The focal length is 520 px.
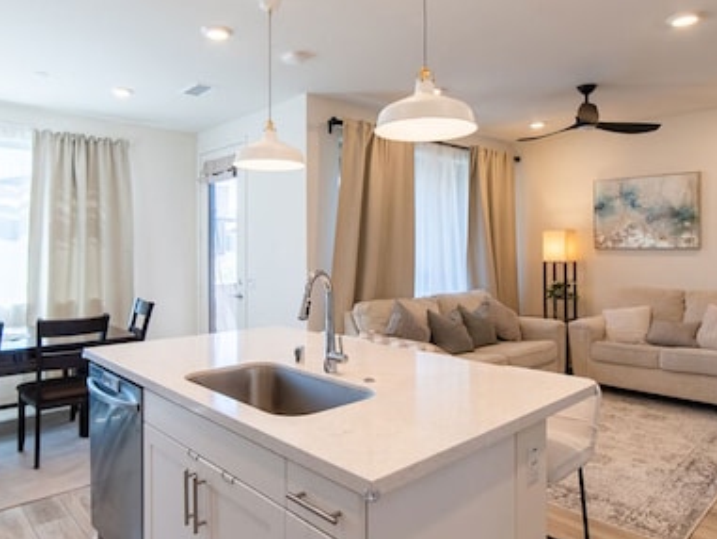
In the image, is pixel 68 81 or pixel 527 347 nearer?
pixel 68 81

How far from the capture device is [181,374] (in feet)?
6.58

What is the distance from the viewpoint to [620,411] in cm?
449

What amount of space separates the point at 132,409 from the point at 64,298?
3338 mm

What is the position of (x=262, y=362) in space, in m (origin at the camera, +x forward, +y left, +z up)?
(2.21, 0.41, -0.39)

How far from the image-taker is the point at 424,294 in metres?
5.40

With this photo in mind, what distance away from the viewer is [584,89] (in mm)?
4225

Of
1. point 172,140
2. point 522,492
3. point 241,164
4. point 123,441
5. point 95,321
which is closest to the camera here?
point 522,492

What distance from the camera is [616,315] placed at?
5.16 meters

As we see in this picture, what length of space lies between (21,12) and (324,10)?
1668 millimetres

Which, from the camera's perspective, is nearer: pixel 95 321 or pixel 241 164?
pixel 241 164

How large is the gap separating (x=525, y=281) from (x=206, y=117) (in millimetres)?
4230

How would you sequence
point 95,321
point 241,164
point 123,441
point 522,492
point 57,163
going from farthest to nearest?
point 57,163 > point 95,321 > point 241,164 > point 123,441 > point 522,492

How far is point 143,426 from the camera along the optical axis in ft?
6.68

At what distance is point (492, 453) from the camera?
147 cm

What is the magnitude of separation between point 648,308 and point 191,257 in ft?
15.7

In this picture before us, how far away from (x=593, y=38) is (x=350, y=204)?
216 cm

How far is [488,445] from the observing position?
4.71 feet

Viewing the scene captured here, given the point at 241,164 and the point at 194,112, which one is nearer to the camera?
the point at 241,164

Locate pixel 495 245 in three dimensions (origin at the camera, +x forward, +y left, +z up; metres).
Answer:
(5.92, -1.55, 0.28)

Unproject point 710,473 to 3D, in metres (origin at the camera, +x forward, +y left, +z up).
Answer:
(3.27, -2.13, -1.23)

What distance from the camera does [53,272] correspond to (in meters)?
4.75

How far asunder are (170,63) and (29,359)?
2.23 meters
